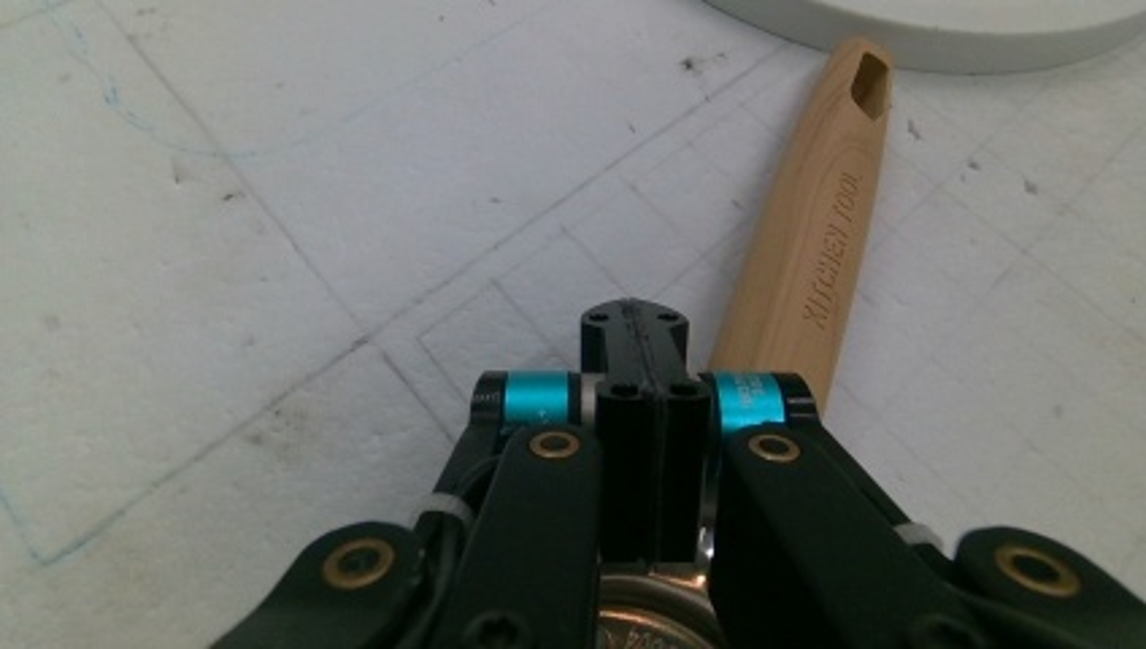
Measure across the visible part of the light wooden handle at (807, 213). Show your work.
True size ~ 2.2 cm
Endpoints: (769, 200), (866, 233)
Apparent size = sqrt((866 - 769)**2 + (233 - 200)**2) = 102 px
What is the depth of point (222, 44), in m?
0.148
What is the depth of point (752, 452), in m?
0.069
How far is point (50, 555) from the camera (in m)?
0.097
